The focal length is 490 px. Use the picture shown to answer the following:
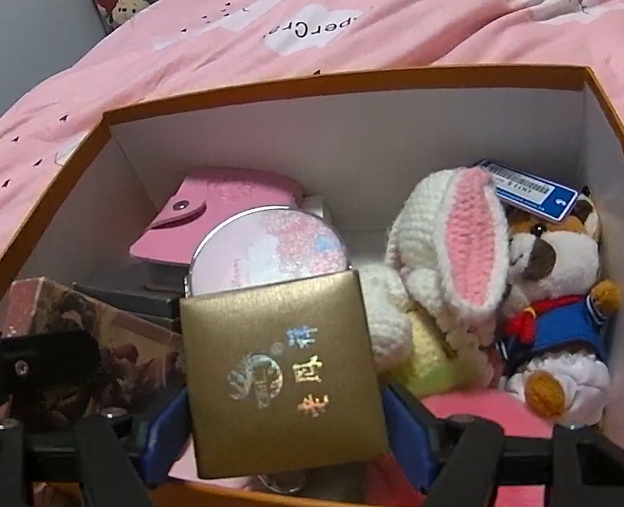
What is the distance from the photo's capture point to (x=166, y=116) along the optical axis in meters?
0.295

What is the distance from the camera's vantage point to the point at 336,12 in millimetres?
565

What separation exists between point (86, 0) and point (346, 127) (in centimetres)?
214.9

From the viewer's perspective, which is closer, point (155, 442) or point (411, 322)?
point (155, 442)

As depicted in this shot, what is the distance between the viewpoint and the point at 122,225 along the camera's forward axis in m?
0.322

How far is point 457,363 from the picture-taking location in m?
0.198

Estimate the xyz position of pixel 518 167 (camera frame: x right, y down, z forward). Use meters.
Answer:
(0.120, -0.050, 0.267)

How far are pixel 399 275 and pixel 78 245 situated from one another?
0.623 feet

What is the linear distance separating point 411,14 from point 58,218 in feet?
1.442

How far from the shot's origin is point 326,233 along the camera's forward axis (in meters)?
0.223

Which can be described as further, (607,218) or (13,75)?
(13,75)

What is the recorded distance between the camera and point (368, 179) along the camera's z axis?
30.1 cm

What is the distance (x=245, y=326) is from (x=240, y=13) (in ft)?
2.311

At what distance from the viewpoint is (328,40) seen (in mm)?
525

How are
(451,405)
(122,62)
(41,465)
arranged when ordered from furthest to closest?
(122,62)
(451,405)
(41,465)

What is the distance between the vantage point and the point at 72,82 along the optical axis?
67.1cm

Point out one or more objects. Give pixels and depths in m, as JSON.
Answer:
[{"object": "white crocheted rabbit", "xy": [457, 241], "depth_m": 0.189}, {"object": "square gold box", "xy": [281, 373], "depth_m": 0.133}]

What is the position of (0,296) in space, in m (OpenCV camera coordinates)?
(-0.159, 0.021, 0.218)
